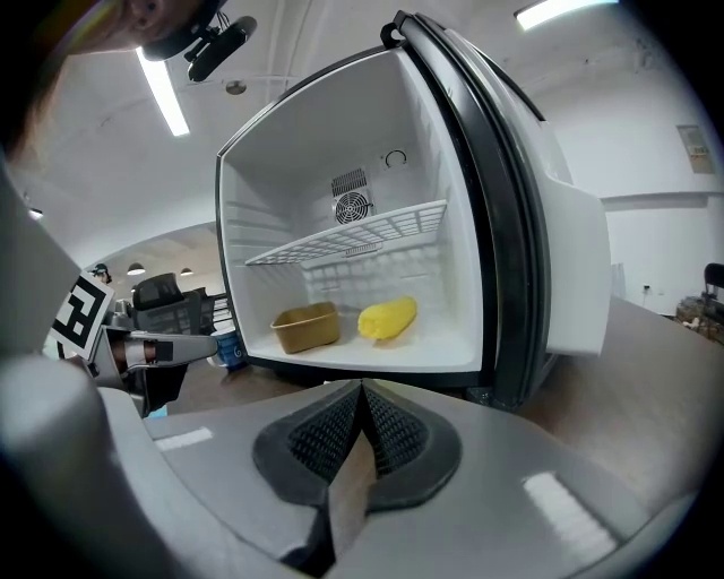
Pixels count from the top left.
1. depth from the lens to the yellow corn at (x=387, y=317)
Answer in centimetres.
Estimated at 23 cm.
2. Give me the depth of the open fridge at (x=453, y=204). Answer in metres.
0.15 m, roughly.
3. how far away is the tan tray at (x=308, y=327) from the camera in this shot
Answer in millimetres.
The depth is 252 mm.
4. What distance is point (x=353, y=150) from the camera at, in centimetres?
The camera is 33 cm from point (x=353, y=150).
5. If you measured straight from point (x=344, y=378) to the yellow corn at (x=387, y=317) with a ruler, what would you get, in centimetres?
approx 10 cm
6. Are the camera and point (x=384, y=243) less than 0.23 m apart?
No
